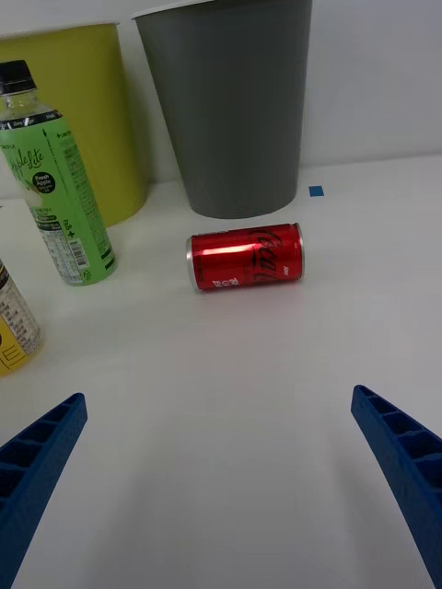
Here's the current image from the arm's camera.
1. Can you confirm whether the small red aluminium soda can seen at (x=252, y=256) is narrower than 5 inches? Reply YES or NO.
YES.
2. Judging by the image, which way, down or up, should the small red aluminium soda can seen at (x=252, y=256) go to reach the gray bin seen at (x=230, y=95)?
up
